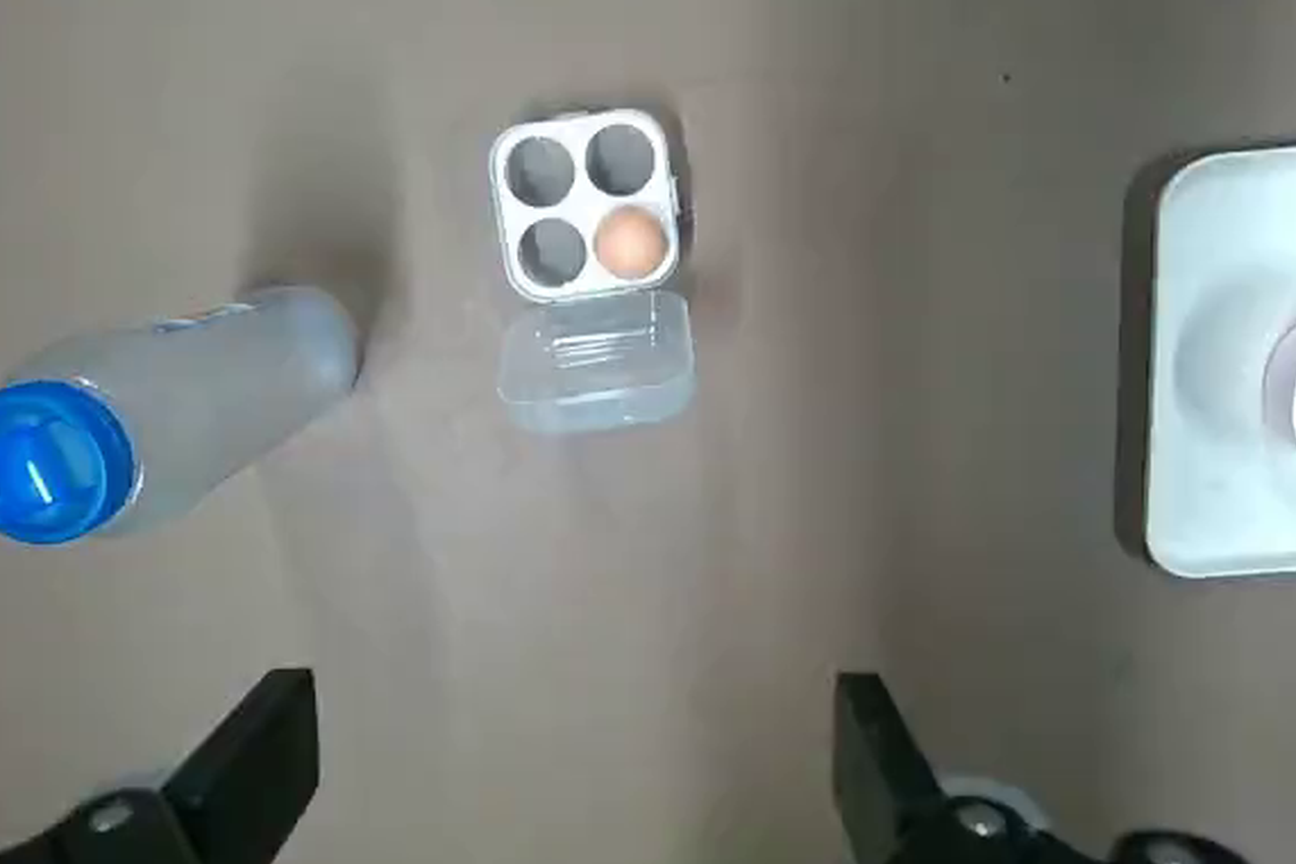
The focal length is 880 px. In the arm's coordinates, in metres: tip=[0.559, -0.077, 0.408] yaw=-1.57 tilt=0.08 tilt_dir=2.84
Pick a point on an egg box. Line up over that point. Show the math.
Egg box: pixel (602, 359)
Where the gripper would land: (634, 386)
Offset right in the image ≈ -0.022 m
Offset up in the image ≈ -0.001 m
Image right, in the arm's axes = (cos(yaw), sin(yaw)) = (cos(-1.57), sin(-1.57)) = (0.001, -1.000)
Image up, in the arm's axes = (-sin(yaw), cos(yaw)) = (1.000, 0.001)
Move = offset right × image right + offset up × image up = -0.022 × (0.001, -1.000) + (-0.001) × (1.000, 0.001) = (-0.001, 0.022) m
Goal = tip + move = (0.559, -0.077) + (-0.001, 0.022) = (0.558, -0.055) m
Distance to move = √((-0.001)² + 0.022²) = 0.022 m
Lined up before moving (within 0.02 m)? 0.022 ≥ 0.02, so no
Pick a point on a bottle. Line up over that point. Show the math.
Bottle: pixel (116, 427)
Where the gripper would land: (634, 386)
Offset right in the image ≈ -0.197 m
Offset up in the image ≈ 0.004 m
Image right, in the arm's axes = (cos(yaw), sin(yaw)) = (cos(-1.57), sin(-1.57)) = (0.001, -1.000)
Image up, in the arm's axes = (-sin(yaw), cos(yaw)) = (1.000, 0.001)
Move = offset right × image right + offset up × image up = -0.197 × (0.001, -1.000) + 0.004 × (1.000, 0.001) = (0.004, 0.197) m
Goal = tip + move = (0.559, -0.077) + (0.004, 0.197) = (0.563, 0.120) m
Distance to move = √(0.004² + 0.197²) = 0.197 m
Lined up before moving (within 0.02 m)? 0.197 ≥ 0.02, so no
